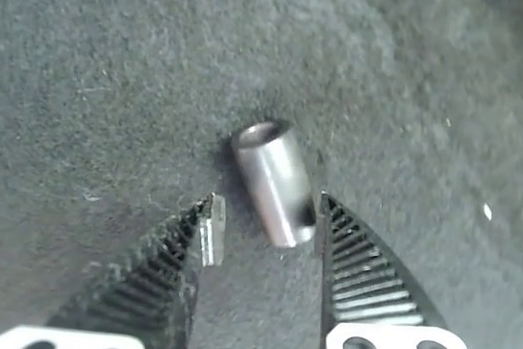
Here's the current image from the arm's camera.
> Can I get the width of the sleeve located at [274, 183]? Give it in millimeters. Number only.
18
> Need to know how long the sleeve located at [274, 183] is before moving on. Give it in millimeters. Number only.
38
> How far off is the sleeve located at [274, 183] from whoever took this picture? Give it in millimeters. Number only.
119
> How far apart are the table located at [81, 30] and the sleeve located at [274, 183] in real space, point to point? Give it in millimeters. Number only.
68
